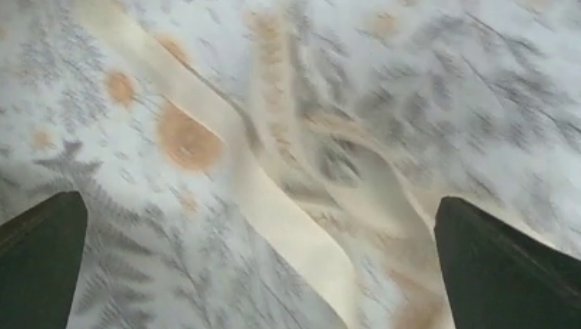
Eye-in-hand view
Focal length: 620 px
Could you estimate how far point <264, 93> is from the camera? Roughly is fine. Answer in a sentence.
In this image, the depth of point <264, 93> is roughly 13in.
Which is further off, point <119, 9> or point <561, 182>? Answer in a sentence.
Comparing point <119, 9> with point <561, 182>, the object at greater depth is point <119, 9>.
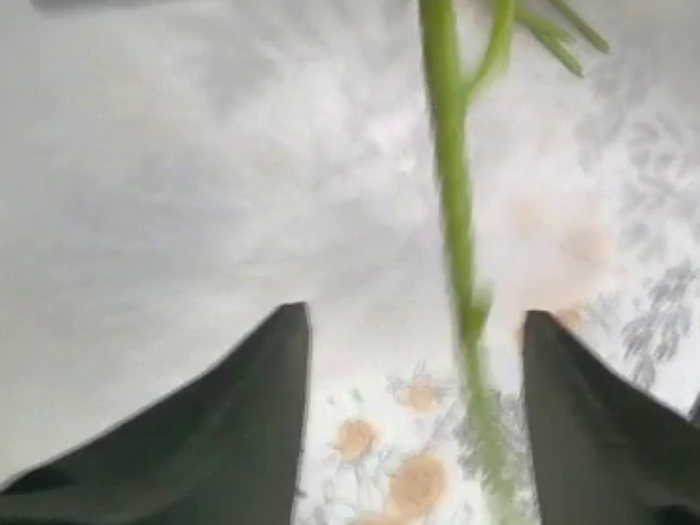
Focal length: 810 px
Could you estimate how far point <128, 4> is from the camera? Roughly is fine. Answer in a sentence.
In this image, the depth of point <128, 4> is roughly 14in.
Which is further off, point <128, 516> or point <55, 91>? Answer in a sentence.
Comparing point <128, 516> with point <55, 91>, the object at greater depth is point <55, 91>.
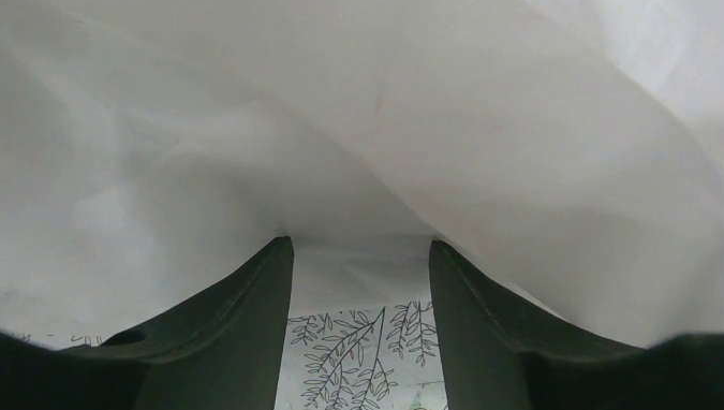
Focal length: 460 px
Could you estimate how far point <508, 369> is from the camera? Roughly is fine. Answer in a sentence.
In this image, the depth of point <508, 369> is roughly 3in.
Which is further off, point <236, 117> or point <606, 409>? Answer in a sentence.
Comparing point <236, 117> with point <606, 409>, the object at greater depth is point <236, 117>.
